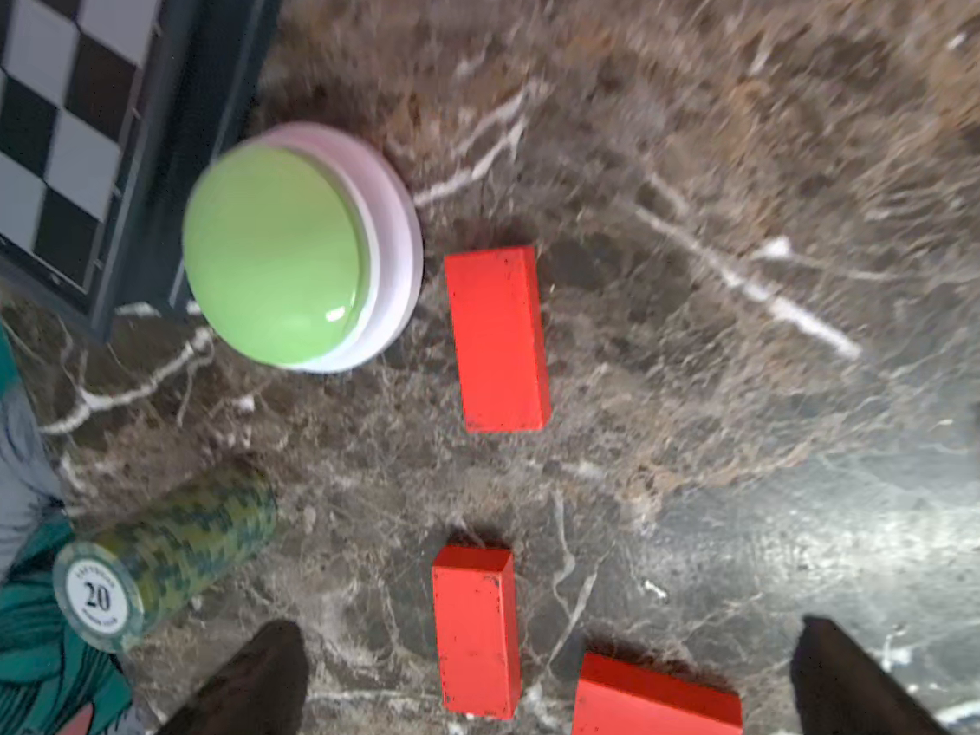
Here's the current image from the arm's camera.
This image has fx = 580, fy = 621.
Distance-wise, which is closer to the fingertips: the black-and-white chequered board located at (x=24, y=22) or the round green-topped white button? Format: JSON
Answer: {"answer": "round green-topped white button"}
